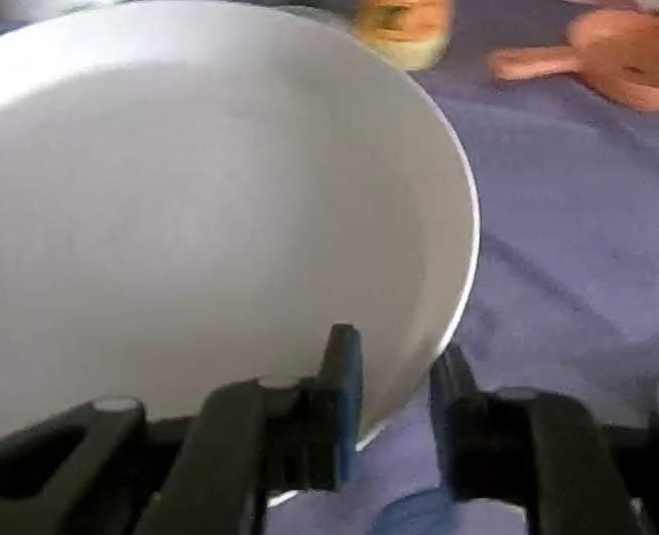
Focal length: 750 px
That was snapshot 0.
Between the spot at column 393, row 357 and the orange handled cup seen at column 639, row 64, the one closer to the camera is the spot at column 393, row 357.
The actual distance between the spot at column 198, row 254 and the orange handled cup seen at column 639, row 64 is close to 13.9 inches.
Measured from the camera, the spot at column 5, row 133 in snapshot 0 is 8.1 inches away.
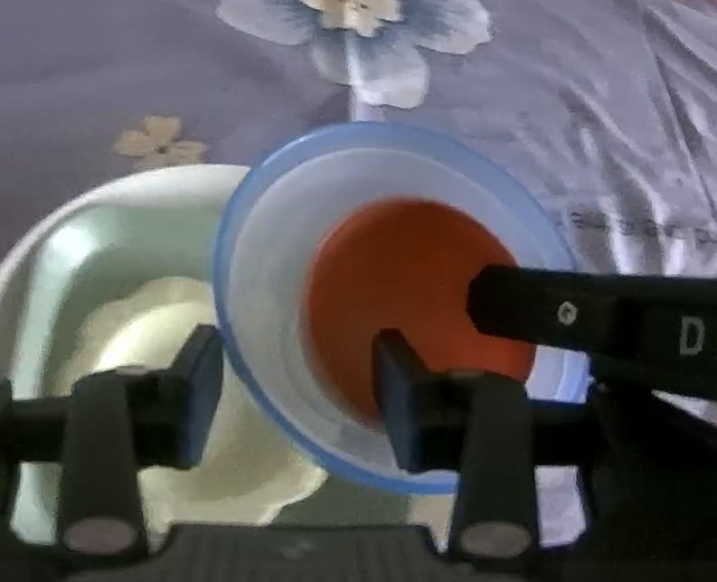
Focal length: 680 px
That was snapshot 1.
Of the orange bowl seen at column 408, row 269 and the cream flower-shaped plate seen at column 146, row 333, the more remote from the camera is the cream flower-shaped plate.
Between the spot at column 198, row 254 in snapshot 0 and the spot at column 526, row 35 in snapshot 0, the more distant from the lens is the spot at column 526, row 35 in snapshot 0.
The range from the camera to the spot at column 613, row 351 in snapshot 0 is 12.1 inches.
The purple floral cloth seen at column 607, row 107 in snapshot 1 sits 15.4 inches from the camera.
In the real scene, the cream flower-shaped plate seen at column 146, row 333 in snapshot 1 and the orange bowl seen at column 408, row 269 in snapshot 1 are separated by 4.7 inches, point to point.
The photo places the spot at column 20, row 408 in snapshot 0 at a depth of 6.3 inches.
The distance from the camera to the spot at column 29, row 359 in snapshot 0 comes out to 6.7 inches.
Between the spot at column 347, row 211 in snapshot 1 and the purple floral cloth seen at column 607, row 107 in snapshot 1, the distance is 11.6 inches.
